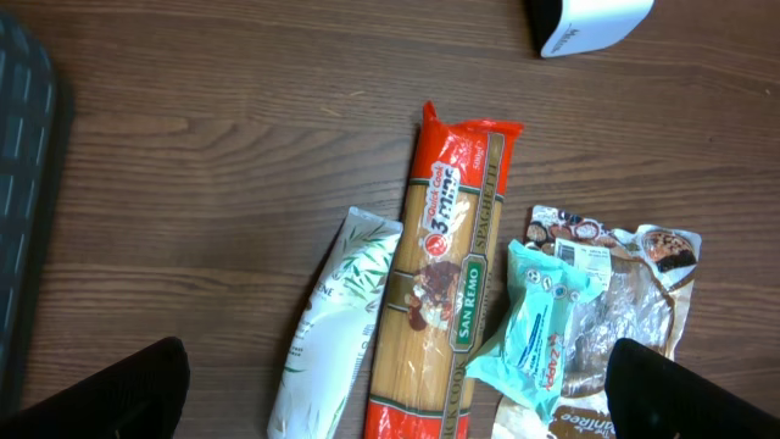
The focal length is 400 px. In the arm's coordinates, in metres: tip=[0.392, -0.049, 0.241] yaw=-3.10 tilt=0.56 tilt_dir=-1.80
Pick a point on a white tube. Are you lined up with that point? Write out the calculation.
White tube: at (336, 323)
Going straight down, the gripper lands at: (345, 287)
Gap right in the image ≈ -0.005 m
Gap up in the image ≈ -0.028 m
Image right, in the arm's axes = (cos(yaw), sin(yaw)) = (cos(-3.10), sin(-3.10)) = (-0.999, -0.042)
Image up, in the arm's axes = (-sin(yaw), cos(yaw)) = (0.042, -0.999)
Move = gap right × image right + gap up × image up = -0.005 × (-0.999, -0.042) + (-0.028) × (0.042, -0.999) = (0.004, 0.028) m
New position = tip + move = (0.392, -0.049) + (0.004, 0.028) = (0.396, -0.021) m
Distance to move = √(0.004² + 0.028²) = 0.028 m
Lined up (within 0.02 m)? 0.028 ≥ 0.02, so no
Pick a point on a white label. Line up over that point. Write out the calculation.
White label: at (589, 257)
Going straight down, the gripper lands at: (345, 287)
Gap right in the image ≈ 0.217 m
Gap up in the image ≈ 0.023 m
Image right, in the arm's axes = (cos(yaw), sin(yaw)) = (cos(-3.10), sin(-3.10)) = (-0.999, -0.042)
Image up, in the arm's axes = (-sin(yaw), cos(yaw)) = (0.042, -0.999)
Move = gap right × image right + gap up × image up = 0.217 × (-0.999, -0.042) + 0.023 × (0.042, -0.999) = (-0.216, -0.032) m
New position = tip + move = (0.392, -0.049) + (-0.216, -0.032) = (0.176, -0.081) m
Distance to move = √((-0.216)² + (-0.032)²) = 0.218 m
Lined up before the move (within 0.02 m)? 0.218 ≥ 0.02, so no
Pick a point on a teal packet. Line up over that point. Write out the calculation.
Teal packet: at (518, 361)
Going straight down, the gripper lands at: (345, 287)
Gap right in the image ≈ 0.137 m
Gap up in the image ≈ -0.059 m
Image right, in the arm's axes = (cos(yaw), sin(yaw)) = (cos(-3.10), sin(-3.10)) = (-0.999, -0.042)
Image up, in the arm's axes = (-sin(yaw), cos(yaw)) = (0.042, -0.999)
Move = gap right × image right + gap up × image up = 0.137 × (-0.999, -0.042) + (-0.059) × (0.042, -0.999) = (-0.139, 0.053) m
New position = tip + move = (0.392, -0.049) + (-0.139, 0.053) = (0.253, 0.004) m
Distance to move = √((-0.139)² + 0.053²) = 0.149 m
Lined up before the move (within 0.02 m)? 0.149 ≥ 0.02, so no
